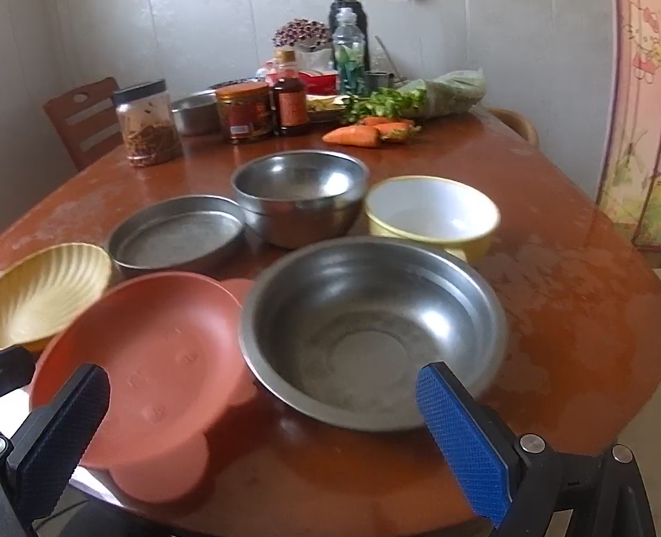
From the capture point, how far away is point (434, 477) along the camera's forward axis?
0.16 m

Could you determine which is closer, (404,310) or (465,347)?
(465,347)

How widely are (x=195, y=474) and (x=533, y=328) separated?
235 millimetres

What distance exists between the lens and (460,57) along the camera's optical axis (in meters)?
1.16

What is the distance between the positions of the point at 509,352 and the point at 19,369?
27.8 centimetres

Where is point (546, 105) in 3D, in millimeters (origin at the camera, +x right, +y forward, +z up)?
(932, 1238, 652)

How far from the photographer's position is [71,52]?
3.573 ft

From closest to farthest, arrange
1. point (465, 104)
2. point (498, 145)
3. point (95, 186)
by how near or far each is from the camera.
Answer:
point (95, 186)
point (498, 145)
point (465, 104)

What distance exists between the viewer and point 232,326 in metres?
0.22

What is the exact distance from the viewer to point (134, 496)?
0.391 ft

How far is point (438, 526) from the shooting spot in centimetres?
13.8

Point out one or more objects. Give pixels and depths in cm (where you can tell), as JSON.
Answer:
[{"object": "large steel bowl", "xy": [371, 329], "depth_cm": 24.1}, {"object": "yellow bowl", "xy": [431, 215], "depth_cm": 33.2}, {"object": "small steel bowl", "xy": [299, 194]}]

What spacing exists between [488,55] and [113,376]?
4.909 ft

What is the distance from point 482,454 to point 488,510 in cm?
1.4

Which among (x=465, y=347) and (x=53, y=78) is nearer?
(x=465, y=347)

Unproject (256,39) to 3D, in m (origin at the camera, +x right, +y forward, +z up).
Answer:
(-0.239, 1.141, 0.838)

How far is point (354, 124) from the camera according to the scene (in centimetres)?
64.0

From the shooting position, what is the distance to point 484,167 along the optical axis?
1.586 ft
